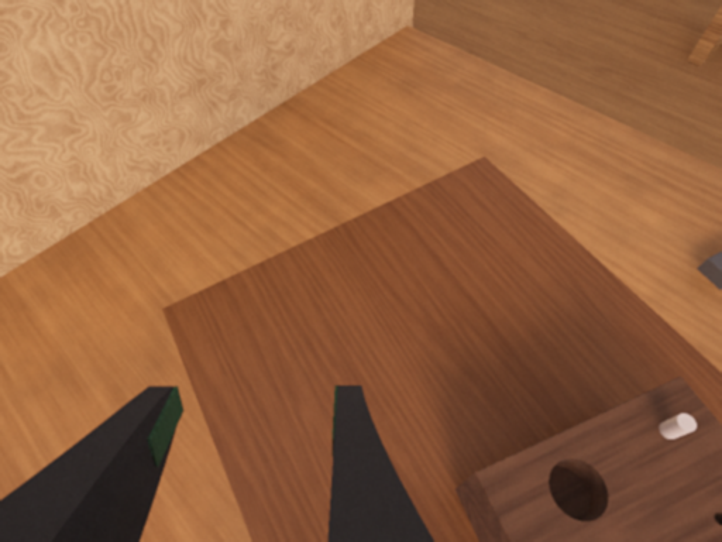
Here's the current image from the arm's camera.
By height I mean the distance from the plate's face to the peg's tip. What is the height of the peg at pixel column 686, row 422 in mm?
19mm.
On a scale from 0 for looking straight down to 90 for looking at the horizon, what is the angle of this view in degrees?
33 degrees.
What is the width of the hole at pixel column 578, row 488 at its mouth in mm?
32mm.
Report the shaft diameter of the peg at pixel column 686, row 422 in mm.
10mm.
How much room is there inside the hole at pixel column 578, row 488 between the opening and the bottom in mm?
25mm.
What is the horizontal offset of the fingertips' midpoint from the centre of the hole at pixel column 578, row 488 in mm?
149mm.
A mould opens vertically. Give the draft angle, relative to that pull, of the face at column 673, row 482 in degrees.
90 degrees.
